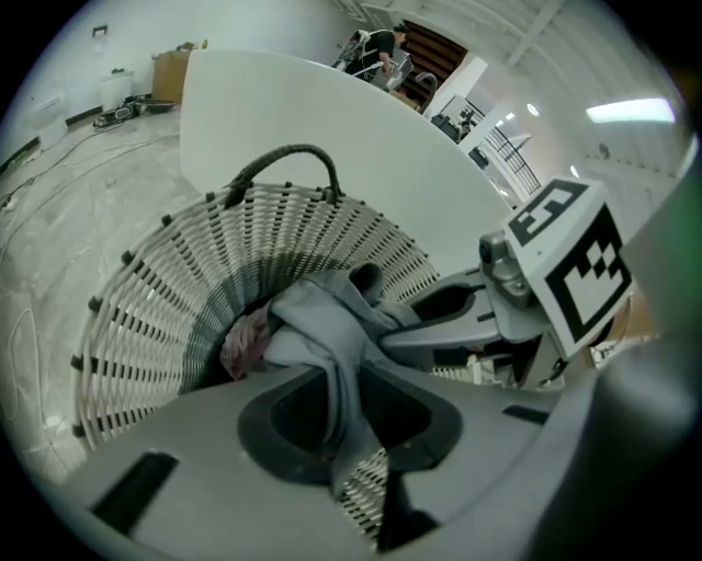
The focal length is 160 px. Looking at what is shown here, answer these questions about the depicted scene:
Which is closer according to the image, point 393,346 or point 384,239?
point 393,346

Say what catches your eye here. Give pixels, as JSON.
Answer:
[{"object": "cloth", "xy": [317, 330]}]

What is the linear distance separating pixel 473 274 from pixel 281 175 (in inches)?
17.05

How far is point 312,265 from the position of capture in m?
0.345

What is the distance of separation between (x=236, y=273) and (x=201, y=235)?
115mm

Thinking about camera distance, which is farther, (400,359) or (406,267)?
(406,267)

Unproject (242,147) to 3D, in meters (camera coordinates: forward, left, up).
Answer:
(0.326, 0.282, 0.361)

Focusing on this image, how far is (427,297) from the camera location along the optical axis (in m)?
0.161

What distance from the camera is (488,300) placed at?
4.04 inches

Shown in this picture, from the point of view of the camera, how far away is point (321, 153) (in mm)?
157

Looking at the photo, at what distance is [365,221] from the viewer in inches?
11.03

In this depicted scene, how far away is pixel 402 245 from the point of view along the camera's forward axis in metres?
0.306

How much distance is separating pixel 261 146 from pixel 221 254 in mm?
331

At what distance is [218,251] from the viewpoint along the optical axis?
0.543ft

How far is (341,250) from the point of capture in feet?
1.081

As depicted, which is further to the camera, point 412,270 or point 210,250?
point 412,270

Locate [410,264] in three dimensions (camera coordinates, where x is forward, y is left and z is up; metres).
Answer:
(0.320, -0.125, 0.035)

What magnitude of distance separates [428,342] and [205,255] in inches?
9.04
